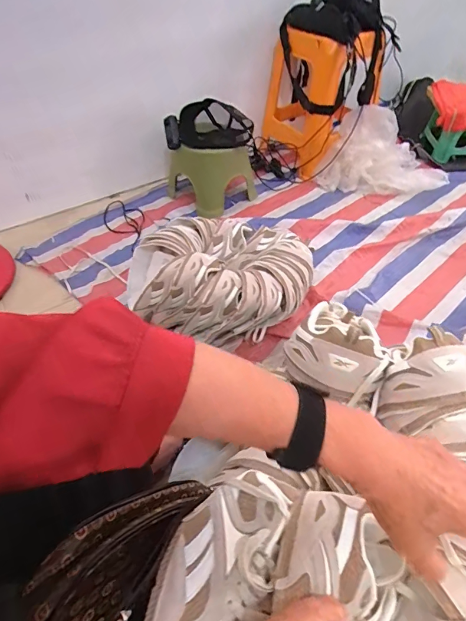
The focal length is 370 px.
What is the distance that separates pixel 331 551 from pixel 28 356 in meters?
0.287

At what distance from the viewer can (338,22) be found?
131.1cm

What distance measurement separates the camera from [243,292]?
0.897 meters

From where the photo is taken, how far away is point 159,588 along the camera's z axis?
0.312m

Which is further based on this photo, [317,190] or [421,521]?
[317,190]

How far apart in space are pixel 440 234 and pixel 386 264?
257 mm

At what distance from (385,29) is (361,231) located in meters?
0.740

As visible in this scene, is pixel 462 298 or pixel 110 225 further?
pixel 110 225

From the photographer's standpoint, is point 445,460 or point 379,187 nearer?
point 445,460

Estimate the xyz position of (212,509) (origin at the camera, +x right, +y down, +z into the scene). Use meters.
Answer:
(-0.020, 0.193, 0.360)

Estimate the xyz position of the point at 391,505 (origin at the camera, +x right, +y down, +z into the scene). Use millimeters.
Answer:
(109, 134, 255)

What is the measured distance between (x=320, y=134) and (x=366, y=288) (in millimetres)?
743

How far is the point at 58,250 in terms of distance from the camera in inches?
57.72

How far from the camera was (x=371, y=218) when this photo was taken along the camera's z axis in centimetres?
145.8

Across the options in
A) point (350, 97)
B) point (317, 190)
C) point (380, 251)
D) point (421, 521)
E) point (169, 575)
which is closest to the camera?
point (421, 521)

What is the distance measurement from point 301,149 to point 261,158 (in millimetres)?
222

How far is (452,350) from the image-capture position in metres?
0.466

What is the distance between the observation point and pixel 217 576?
310mm

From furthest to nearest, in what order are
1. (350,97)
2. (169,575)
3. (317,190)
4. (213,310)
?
(317,190) > (350,97) > (213,310) > (169,575)

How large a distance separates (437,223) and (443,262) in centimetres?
18.3

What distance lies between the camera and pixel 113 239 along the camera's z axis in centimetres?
154.6

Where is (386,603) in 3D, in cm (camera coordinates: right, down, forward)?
(13.4, 25.7, 32.6)

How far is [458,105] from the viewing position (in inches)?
61.31
